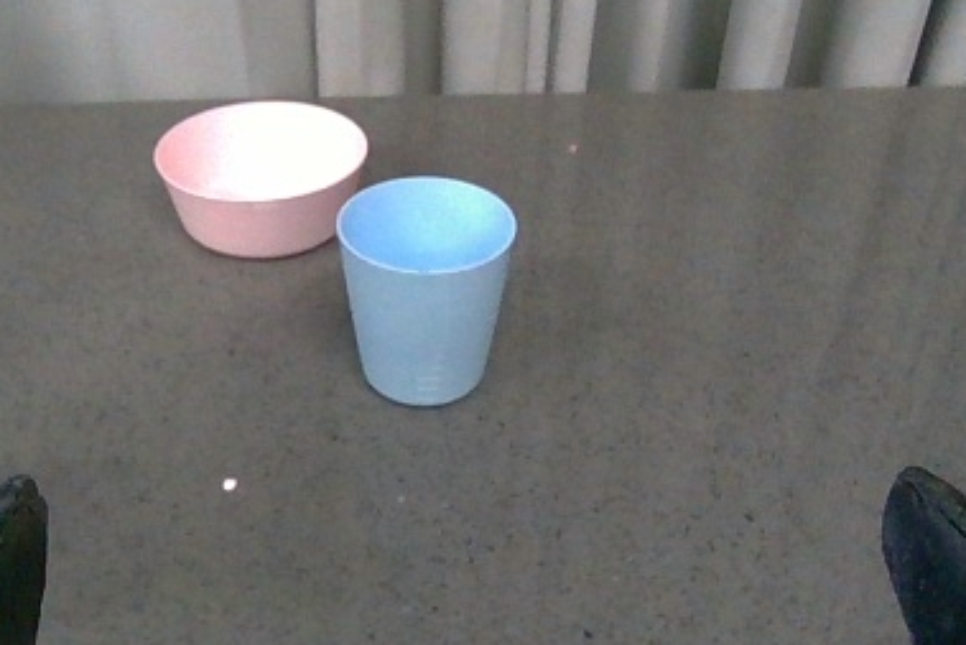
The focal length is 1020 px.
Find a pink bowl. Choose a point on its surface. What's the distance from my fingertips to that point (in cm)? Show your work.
Where the fingertips would meet: at (457, 500), depth ≈ 10.0 cm
Pink bowl: at (261, 177), depth ≈ 62.0 cm
Forward = object depth - fingertip depth = 62.0 - 10.0 = 52.0 cm
Right of the fingertips ≈ -7.9 cm
Down from the fingertips ≈ -8.1 cm
Distance = √(forward² + right² + down²) = √(52.0² + (-7.9)² + (-8.1)²) = 53.2 cm
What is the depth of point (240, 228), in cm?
53.7
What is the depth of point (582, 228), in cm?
58.2
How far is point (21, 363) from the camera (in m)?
0.482
